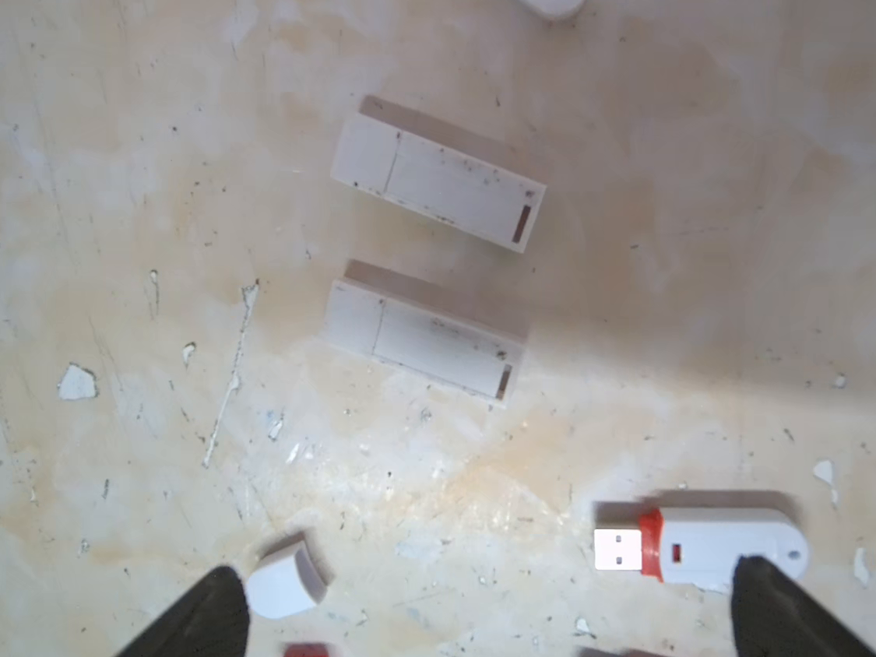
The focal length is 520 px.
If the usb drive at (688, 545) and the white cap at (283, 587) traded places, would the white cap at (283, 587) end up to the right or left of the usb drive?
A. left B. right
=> B
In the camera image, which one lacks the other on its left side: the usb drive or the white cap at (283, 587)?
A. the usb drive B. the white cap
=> B
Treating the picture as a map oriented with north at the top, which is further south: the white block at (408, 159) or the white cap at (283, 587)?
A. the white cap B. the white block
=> A
